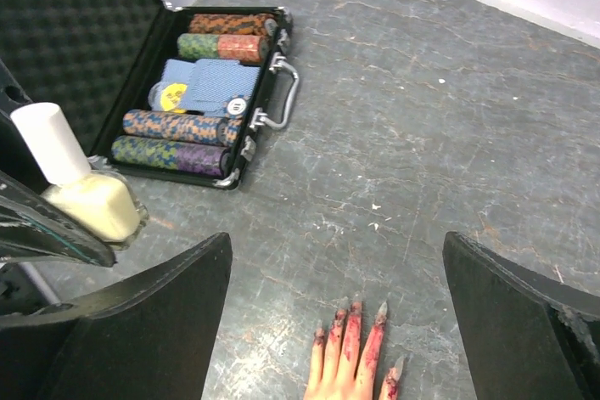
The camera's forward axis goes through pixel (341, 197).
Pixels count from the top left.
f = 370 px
Question: The camera defines the axes x right, y down, z forward. What's the position of the small white bottle relative to it in millimetres?
Answer: (-108, -1, 157)

